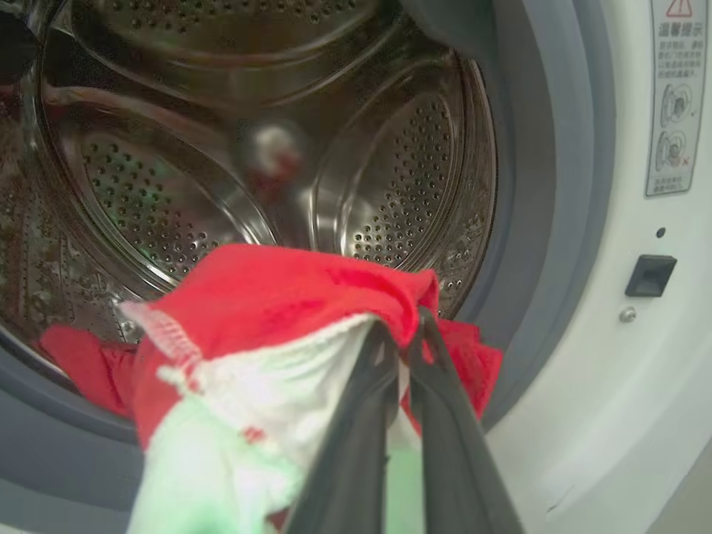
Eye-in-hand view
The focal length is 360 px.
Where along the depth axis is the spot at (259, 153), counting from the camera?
46.2 centimetres from the camera.
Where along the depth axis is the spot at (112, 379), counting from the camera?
24.4 centimetres from the camera.
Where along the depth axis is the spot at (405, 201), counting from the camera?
50.9 centimetres from the camera.
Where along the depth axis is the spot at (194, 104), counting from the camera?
43.8 centimetres from the camera.
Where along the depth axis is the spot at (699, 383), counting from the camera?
17.1 centimetres from the camera.
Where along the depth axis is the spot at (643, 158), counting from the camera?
13.9 centimetres from the camera.
